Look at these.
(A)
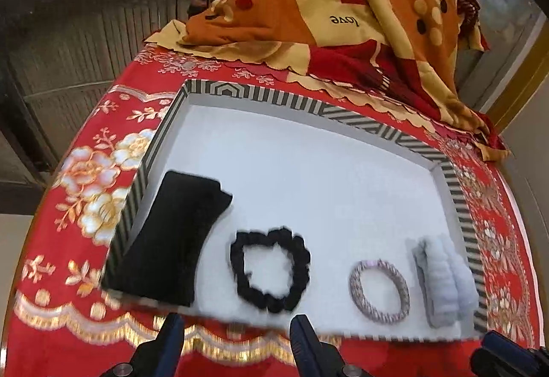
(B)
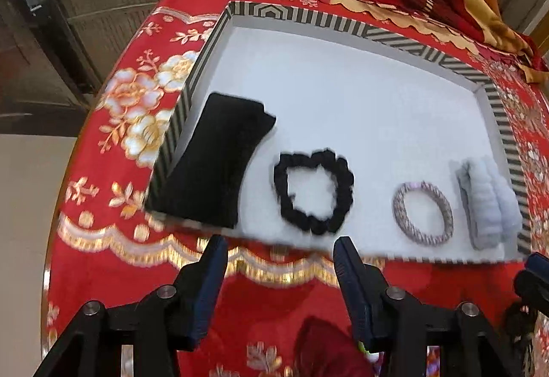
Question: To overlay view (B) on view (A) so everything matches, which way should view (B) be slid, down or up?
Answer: down

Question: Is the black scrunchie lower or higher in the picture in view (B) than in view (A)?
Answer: higher

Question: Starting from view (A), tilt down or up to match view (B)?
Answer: down

